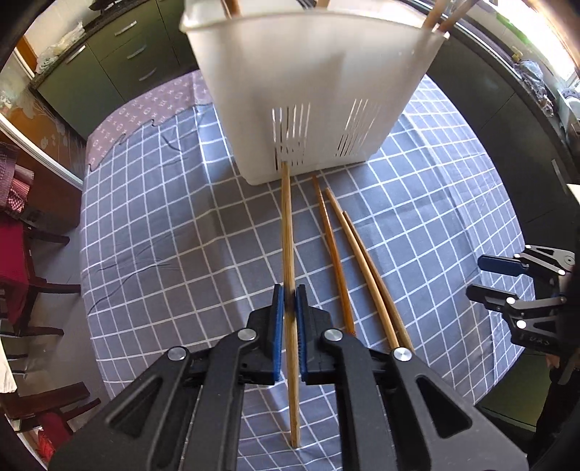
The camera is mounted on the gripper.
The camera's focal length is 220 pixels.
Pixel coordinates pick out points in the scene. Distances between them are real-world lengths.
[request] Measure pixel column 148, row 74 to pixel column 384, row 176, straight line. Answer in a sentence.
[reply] The actual distance between pixel column 148, row 74 and pixel column 384, row 176 is close to 66.5 inches.
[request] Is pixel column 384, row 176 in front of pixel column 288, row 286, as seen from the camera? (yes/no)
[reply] no
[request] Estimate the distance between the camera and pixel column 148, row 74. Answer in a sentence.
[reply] The distance between the lens and pixel column 148, row 74 is 39.1 inches.
